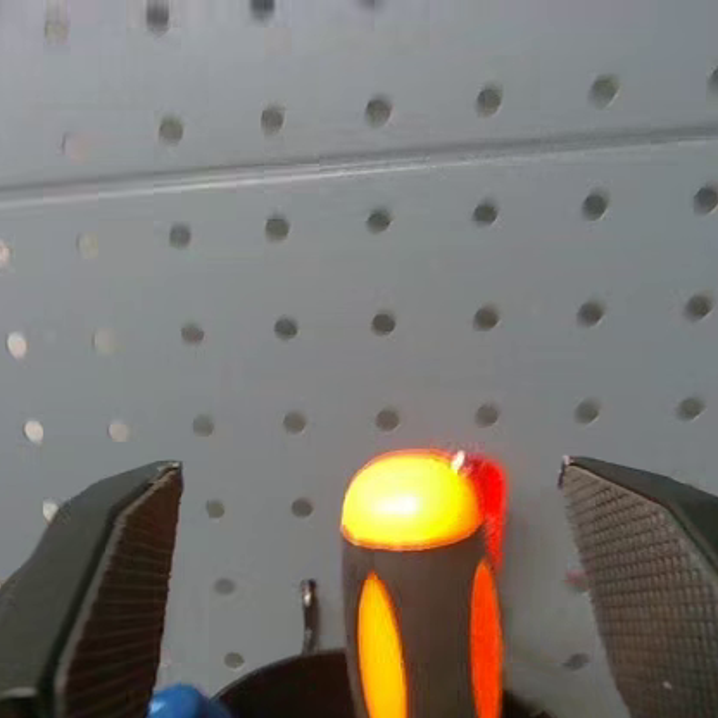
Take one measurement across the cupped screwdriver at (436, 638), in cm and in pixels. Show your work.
Physical size ≈ 2.7 cm
Edge pixels: (346, 638), (501, 638)
Apparent size = 501 − 346 = 155 px
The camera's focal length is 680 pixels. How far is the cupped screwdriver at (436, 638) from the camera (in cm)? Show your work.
Depth = focal length × physical size ÷ apparent size = 680 × 2.7 ÷ 155 = 11.8 cm
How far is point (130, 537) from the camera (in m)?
0.08
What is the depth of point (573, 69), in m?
0.15
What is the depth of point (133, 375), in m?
0.18
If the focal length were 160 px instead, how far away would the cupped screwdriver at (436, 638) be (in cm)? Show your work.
Depth = focal length × physical size ÷ apparent size = 160 × 2.7 ÷ 155 = 2.8 cm
